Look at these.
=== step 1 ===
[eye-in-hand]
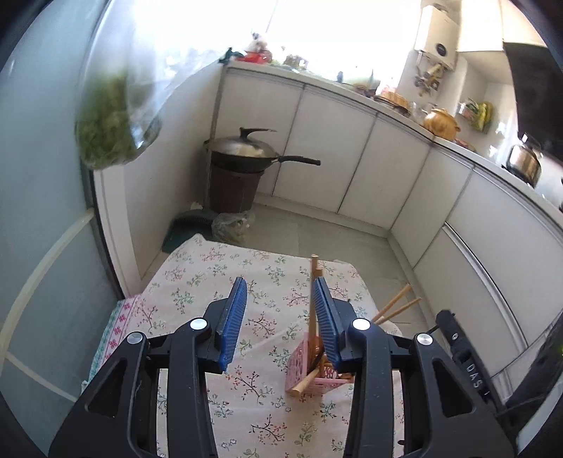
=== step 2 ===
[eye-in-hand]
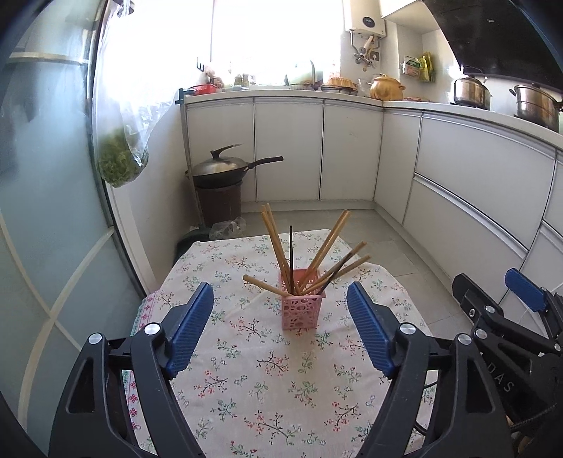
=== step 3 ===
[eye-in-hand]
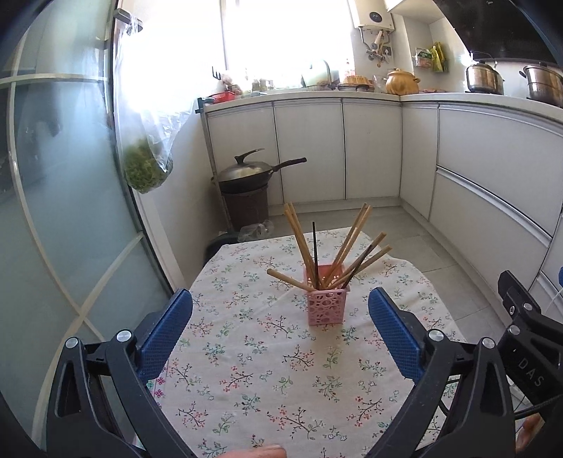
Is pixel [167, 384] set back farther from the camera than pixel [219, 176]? nope
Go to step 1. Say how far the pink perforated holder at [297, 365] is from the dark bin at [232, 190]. It comes to 796 mm.
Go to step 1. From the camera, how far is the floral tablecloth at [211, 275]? Somewhere near 444 mm.
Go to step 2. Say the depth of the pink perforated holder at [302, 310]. Close to 365 mm.
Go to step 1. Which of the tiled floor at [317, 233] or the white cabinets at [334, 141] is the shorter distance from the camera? The nearer one is the white cabinets.
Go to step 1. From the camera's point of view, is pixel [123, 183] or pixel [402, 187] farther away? Probably pixel [402, 187].
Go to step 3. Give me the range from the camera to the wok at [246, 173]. About 1023 mm.
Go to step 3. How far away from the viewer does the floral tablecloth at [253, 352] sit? It's roughly 351 mm from the lens.
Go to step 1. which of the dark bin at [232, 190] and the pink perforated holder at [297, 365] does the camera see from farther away Farther: the dark bin
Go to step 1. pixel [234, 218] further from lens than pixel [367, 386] yep
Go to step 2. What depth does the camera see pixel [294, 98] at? It's 1080 mm away.
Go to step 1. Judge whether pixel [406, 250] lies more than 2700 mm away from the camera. nope
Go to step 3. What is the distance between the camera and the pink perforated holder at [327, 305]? About 369 mm from the camera.
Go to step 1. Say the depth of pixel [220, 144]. Somewhere near 833 mm.
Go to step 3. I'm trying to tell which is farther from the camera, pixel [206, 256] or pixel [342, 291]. Pixel [206, 256] sits farther back.
